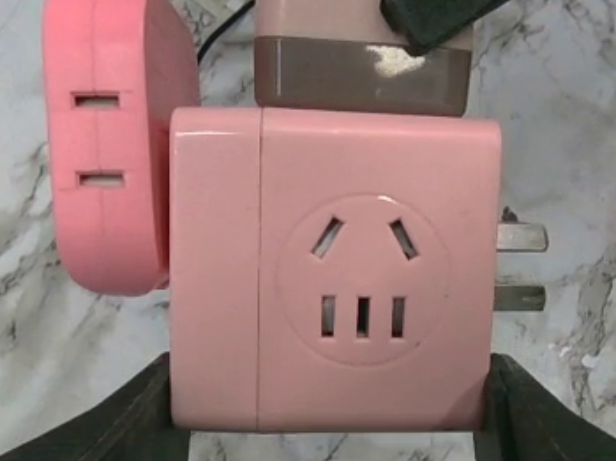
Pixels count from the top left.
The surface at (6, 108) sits 33 cm from the camera.
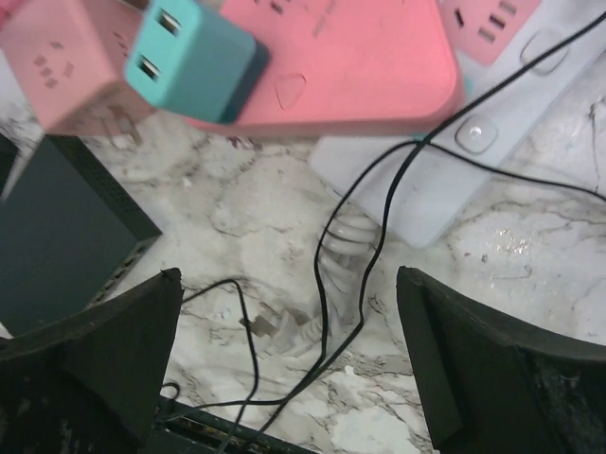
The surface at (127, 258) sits 25 cm from the camera.
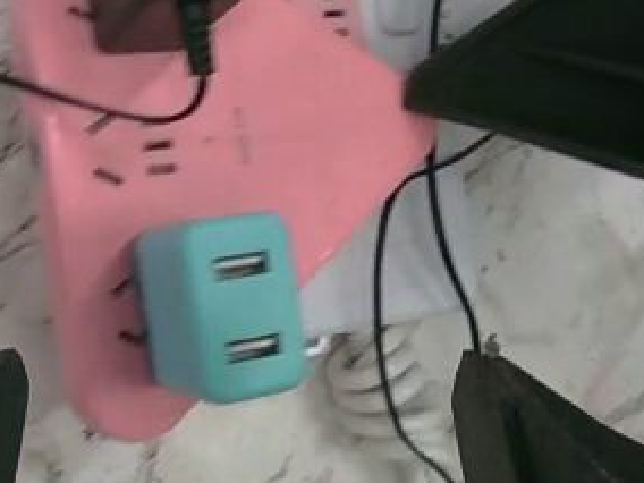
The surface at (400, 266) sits 30 cm from the camera.
